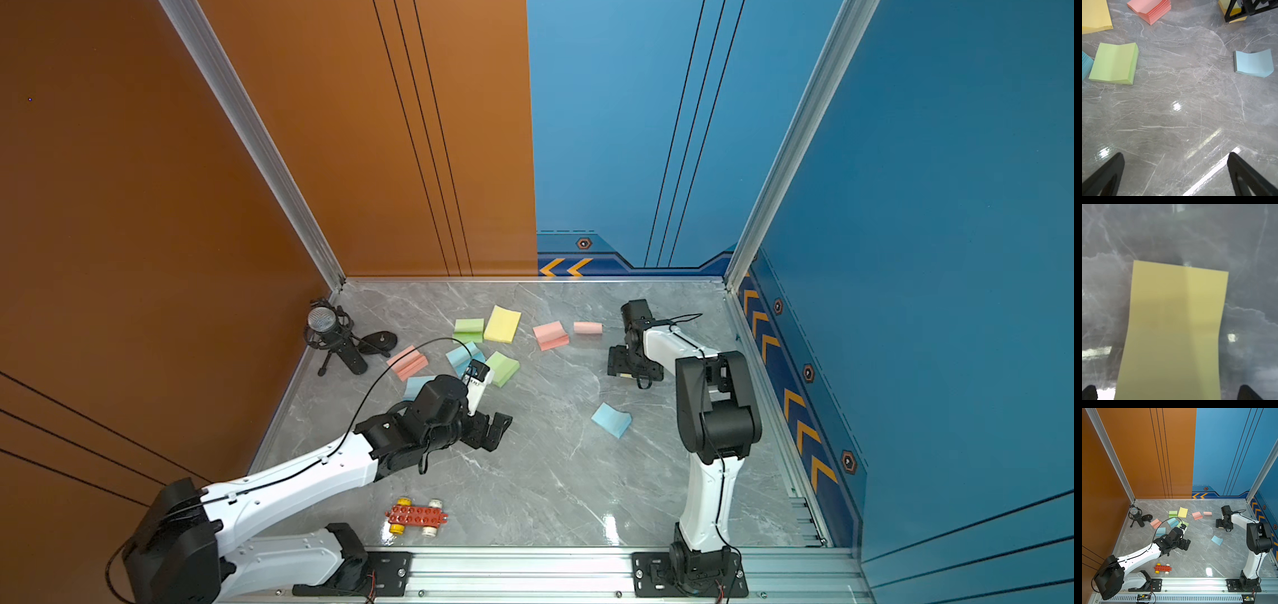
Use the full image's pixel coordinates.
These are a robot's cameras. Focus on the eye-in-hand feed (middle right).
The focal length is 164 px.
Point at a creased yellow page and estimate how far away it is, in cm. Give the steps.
Location: (1171, 345)
Edge pixels: (1125, 340), (1218, 352)
Span in the image = √((1218 - 1125)² + (352 - 340)²) = 94 px
True span ≈ 5.3 cm
Depth = focal length × true span / span in the image = 164 × 5.3 / 94 = 9.2 cm
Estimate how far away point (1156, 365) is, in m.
0.09
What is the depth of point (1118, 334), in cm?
10.3
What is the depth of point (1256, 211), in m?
0.09
